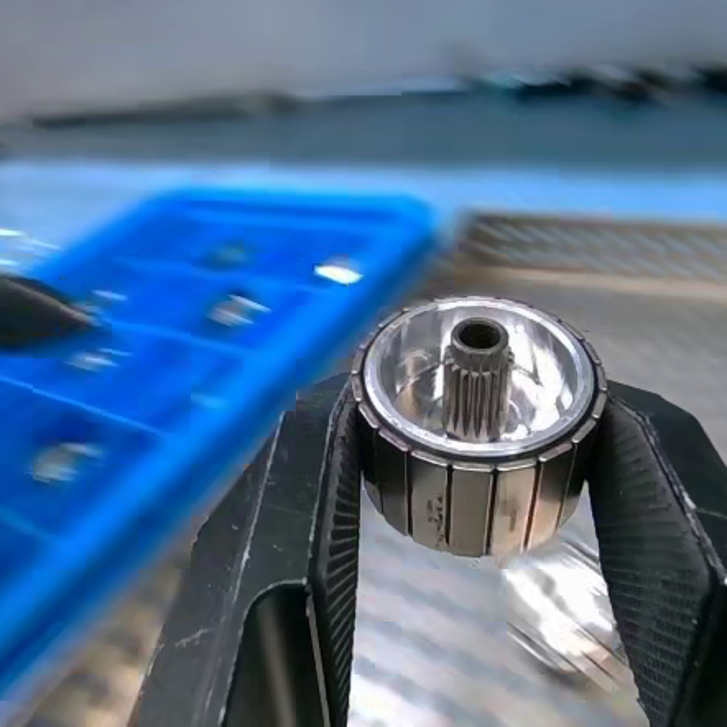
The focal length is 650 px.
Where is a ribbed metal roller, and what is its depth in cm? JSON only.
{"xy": [479, 390], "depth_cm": 8.4}
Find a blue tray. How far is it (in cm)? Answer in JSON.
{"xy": [84, 451], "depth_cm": 27.9}
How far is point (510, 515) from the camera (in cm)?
8.2
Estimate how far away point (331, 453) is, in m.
0.074
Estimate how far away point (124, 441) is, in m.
0.279
